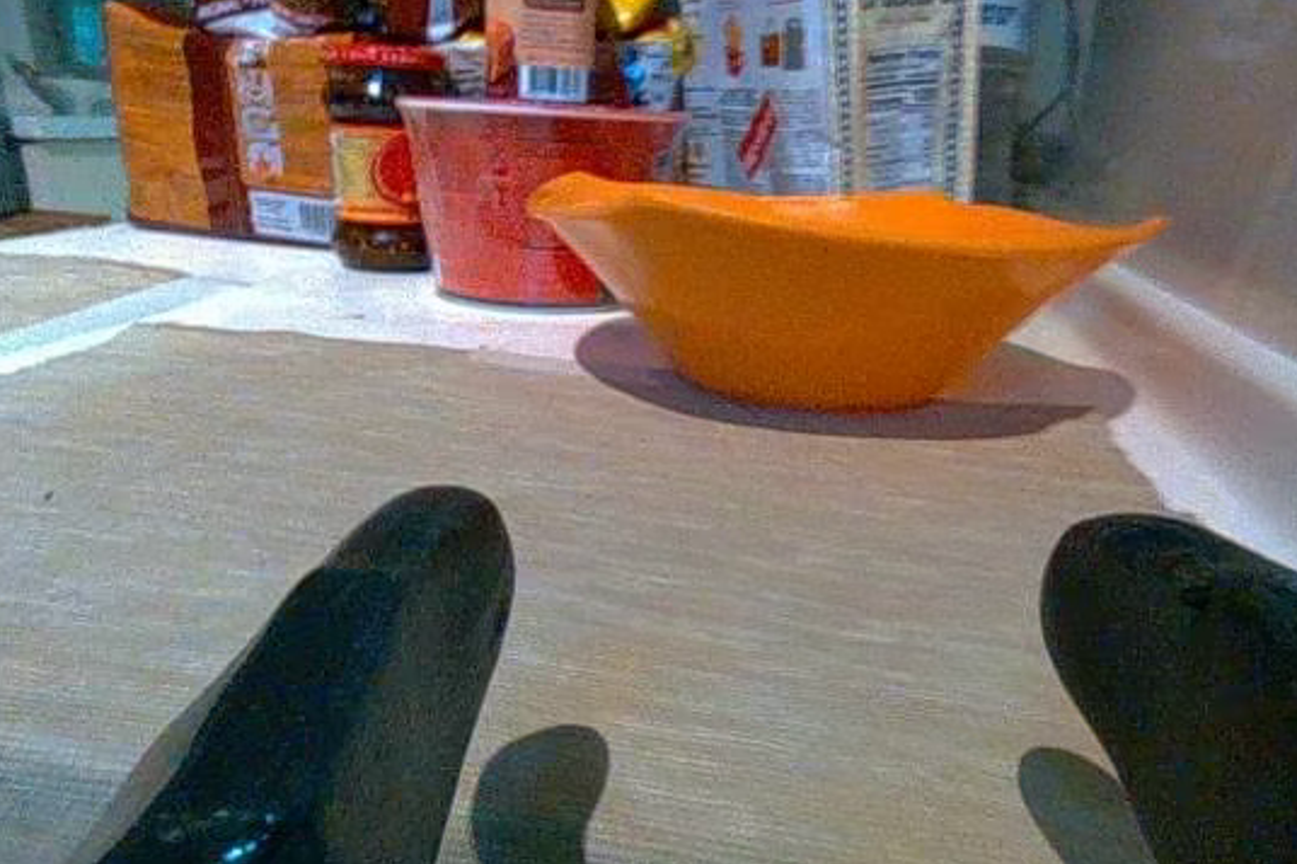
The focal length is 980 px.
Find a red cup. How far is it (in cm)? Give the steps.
Location: (482, 153)
Edge pixels: (529, 302), (541, 104)
Size in pixels = sqrt((541 - 529)^2 + (302 - 104)^2) = 198 px
Physical size: about 8.0 cm
Distance from the camera = focal length * physical size / size in pixels = 980 * 8.0 / 198 = 39.6 cm
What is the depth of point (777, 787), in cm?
12.9
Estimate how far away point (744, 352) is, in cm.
27.3
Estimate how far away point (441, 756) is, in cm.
8.4
